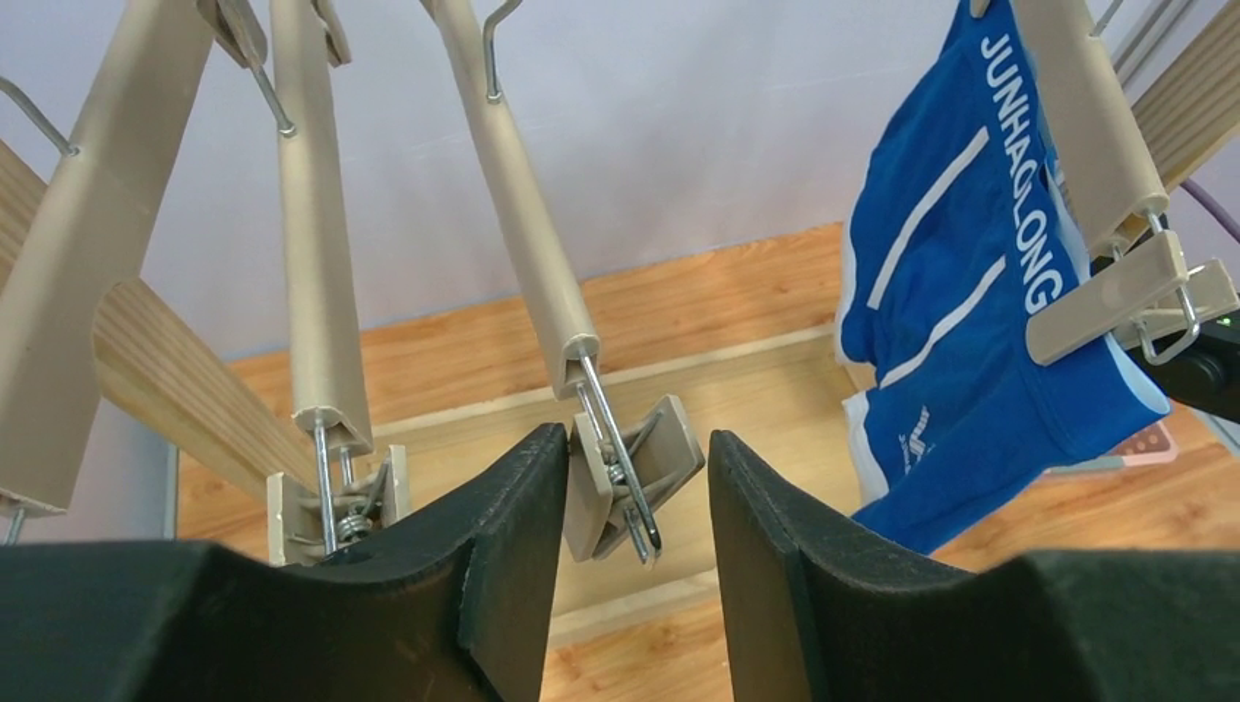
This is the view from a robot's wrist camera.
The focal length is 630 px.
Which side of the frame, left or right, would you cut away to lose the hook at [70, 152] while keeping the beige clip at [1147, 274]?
Left.
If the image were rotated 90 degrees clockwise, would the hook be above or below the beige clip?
Above.
